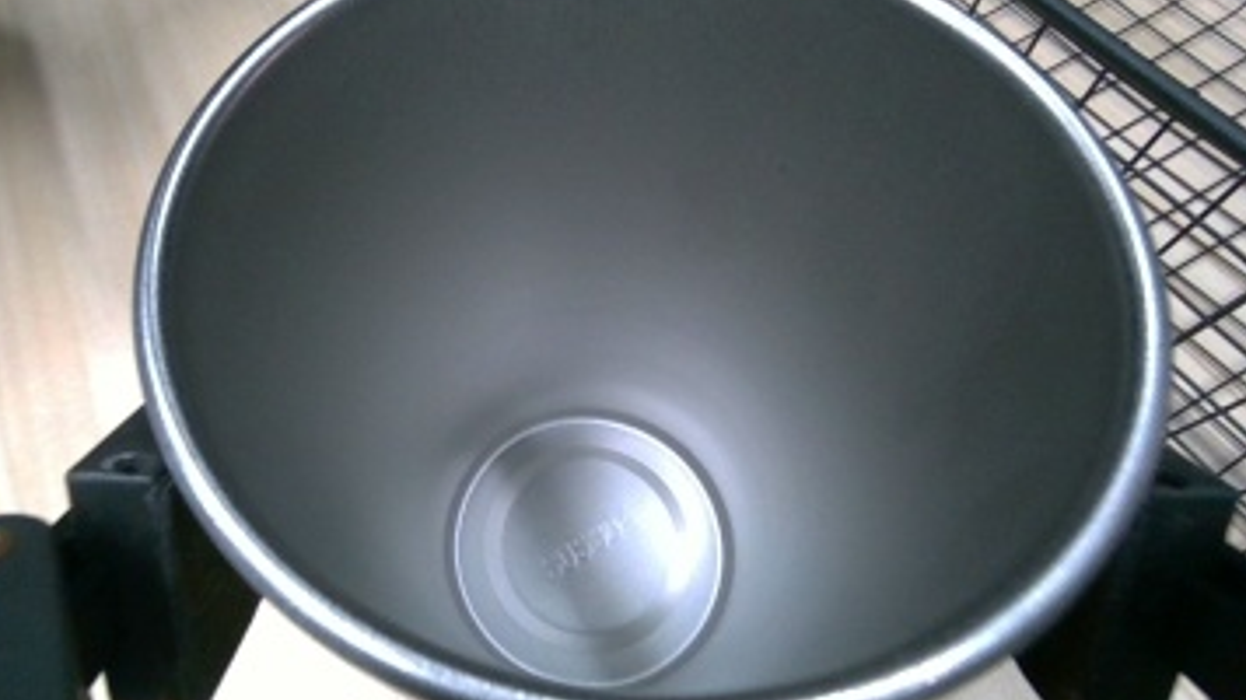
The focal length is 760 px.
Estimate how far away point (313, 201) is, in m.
0.077
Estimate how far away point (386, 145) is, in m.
0.082
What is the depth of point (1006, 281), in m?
0.064
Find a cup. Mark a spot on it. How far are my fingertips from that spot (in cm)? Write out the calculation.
Where the fingertips would meet: pixel (584, 352), depth ~ 11.2 cm
Cup: pixel (642, 323), depth ~ 12.2 cm
Forward = object depth - fingertip depth = 12.2 - 11.2 = 1.0 cm
Right of the fingertips ~ 1.0 cm
Down from the fingertips ~ -0.4 cm
Distance = sqrt(forward**2 + right**2 + down**2) = sqrt(1.0**2 + 1.0**2 + (-0.4)**2) = 1.5 cm
